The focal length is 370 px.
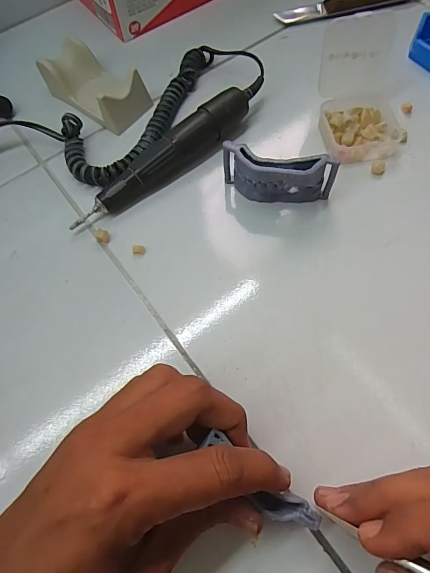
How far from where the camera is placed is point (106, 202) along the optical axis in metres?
0.282

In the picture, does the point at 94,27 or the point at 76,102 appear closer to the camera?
the point at 76,102

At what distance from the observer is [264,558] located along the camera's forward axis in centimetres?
20.0

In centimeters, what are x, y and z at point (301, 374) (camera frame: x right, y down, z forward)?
(5.5, 5.6, 23.8)

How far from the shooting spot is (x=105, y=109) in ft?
1.010

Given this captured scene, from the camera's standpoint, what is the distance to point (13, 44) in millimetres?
384

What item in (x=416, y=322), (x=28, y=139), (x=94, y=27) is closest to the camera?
(x=416, y=322)

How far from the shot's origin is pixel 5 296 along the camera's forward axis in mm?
338

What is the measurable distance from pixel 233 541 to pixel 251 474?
0.065 m

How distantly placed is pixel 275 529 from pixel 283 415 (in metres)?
0.060

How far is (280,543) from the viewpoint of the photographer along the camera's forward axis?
20.3 centimetres

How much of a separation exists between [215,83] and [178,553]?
14.12 inches

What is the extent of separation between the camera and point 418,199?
0.286m

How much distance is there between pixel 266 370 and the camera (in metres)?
0.241

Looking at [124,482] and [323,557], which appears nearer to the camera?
[124,482]

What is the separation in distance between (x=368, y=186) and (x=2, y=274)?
318 mm

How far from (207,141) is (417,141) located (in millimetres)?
172

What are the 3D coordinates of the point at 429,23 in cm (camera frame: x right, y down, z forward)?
(19.1, -23.4, 33.2)

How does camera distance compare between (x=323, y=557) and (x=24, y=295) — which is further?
(x=24, y=295)

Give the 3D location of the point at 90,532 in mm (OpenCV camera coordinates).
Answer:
(-47, 93, 141)

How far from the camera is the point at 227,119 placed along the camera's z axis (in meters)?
0.300

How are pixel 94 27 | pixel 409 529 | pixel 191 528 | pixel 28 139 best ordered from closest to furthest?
pixel 409 529 < pixel 191 528 < pixel 28 139 < pixel 94 27
